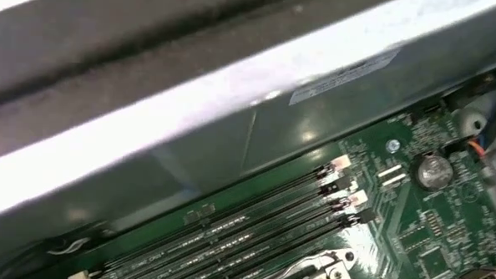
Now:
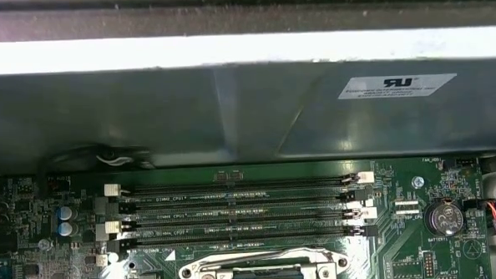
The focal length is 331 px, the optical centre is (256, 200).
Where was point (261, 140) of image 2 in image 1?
[220, 170]
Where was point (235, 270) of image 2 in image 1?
out of view
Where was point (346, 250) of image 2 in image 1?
[348, 242]
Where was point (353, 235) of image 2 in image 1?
[350, 226]
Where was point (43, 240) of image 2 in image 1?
out of view
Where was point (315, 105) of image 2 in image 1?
[265, 120]
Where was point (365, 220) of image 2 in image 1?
[357, 206]
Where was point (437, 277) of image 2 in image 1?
[446, 233]
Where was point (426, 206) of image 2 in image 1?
[410, 167]
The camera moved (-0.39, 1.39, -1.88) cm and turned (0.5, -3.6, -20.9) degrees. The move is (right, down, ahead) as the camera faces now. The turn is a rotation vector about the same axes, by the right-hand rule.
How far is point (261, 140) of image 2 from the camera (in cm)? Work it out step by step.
Match in image 1: (220, 170)
Lens distortion: small
Without the rotation = (220, 170) rotated by (-0.5, 3.6, 20.9) degrees = (253, 166)
Disparity in y = 166 - 140 = 26 px
Pixels from centre = 166 - 200 = -34 px
Depth = (focal length · move down - pixels from centre · move ahead) / disparity = (331 · 1.39 - (-34) · (-1.88)) / 26 = (460.09 - 63.92) / 26 = 396.17 / 26 = 15.2 cm
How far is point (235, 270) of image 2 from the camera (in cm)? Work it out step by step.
Match in image 1: out of view, so can't triangulate
Depth ≈ 19.2 cm
